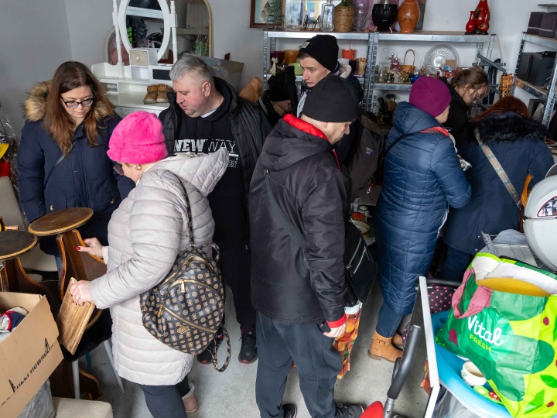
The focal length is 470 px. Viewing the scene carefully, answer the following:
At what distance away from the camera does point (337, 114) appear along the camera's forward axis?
155 cm

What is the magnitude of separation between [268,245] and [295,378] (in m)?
1.11

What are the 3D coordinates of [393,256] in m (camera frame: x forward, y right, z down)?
(2.30, 0.54, 0.23)

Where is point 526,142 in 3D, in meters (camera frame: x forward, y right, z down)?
(2.21, 1.11, -0.30)

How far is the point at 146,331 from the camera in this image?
1.57m

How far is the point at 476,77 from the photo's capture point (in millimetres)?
2691

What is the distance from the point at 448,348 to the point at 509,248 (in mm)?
580

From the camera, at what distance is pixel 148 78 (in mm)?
3466

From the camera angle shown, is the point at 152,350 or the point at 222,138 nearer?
the point at 152,350

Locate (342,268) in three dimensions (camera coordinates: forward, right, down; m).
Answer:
(1.57, 0.21, 0.20)

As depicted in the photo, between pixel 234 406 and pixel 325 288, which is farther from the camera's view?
pixel 234 406

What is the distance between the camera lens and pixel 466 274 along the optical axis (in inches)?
56.2

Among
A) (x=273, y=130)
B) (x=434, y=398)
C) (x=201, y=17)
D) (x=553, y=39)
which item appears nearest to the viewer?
(x=434, y=398)

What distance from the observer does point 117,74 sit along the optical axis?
3554 millimetres

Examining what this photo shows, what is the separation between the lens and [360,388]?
243 centimetres

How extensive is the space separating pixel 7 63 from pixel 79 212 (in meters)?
2.66

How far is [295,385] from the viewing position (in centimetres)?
241

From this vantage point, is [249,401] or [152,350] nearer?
[152,350]

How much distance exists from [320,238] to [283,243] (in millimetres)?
156

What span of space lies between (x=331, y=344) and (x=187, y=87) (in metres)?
1.30

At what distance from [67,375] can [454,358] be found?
5.20ft

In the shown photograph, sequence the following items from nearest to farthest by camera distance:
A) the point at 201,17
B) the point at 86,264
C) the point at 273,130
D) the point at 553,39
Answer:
the point at 273,130 → the point at 86,264 → the point at 553,39 → the point at 201,17

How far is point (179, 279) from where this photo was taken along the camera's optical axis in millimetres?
1428
